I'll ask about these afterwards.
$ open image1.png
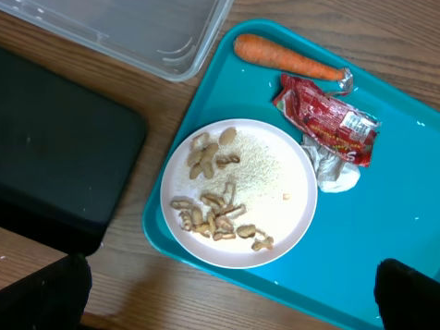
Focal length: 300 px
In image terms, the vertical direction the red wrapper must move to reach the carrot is up.
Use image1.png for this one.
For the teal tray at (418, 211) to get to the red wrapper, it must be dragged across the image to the left.
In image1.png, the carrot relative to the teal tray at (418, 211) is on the left.
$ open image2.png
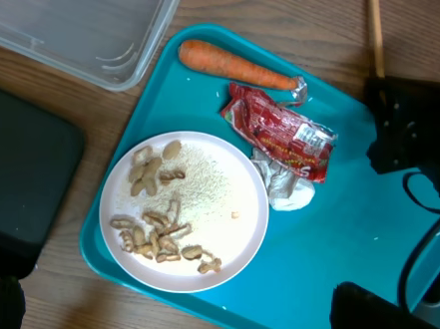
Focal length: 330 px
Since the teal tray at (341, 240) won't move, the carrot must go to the right in the image to meet it.
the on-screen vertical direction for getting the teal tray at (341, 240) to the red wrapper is up
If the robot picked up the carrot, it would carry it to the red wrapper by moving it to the right in the frame.
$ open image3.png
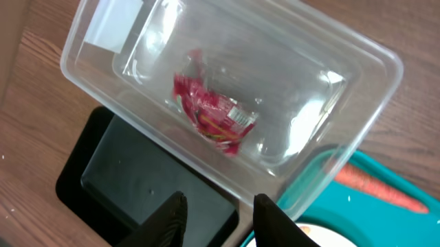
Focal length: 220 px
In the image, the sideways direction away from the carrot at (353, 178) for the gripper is left.
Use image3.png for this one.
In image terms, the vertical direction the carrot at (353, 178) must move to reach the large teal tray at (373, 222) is down.
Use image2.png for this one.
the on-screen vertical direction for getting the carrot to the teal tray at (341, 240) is down
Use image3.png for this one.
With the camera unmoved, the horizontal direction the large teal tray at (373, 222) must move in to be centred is left.
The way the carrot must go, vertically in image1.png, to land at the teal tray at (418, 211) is down.
